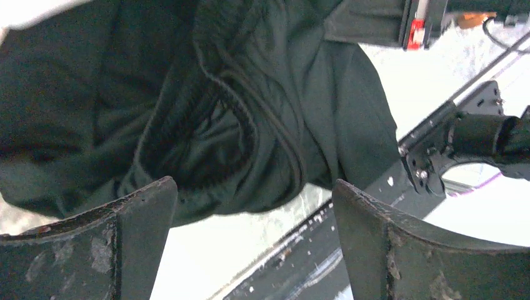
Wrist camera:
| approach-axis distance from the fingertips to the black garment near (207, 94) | 3.5 inches |
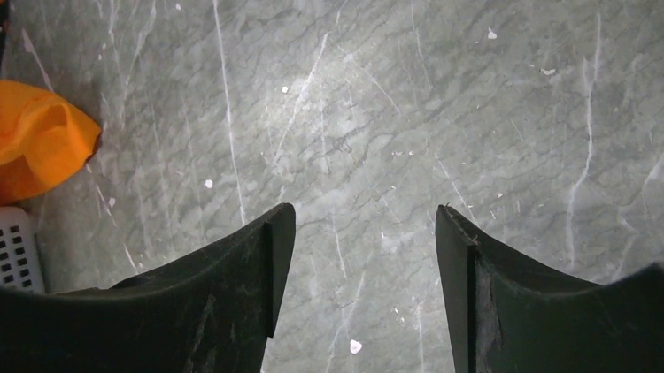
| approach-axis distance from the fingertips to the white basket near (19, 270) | 2.8 inches |
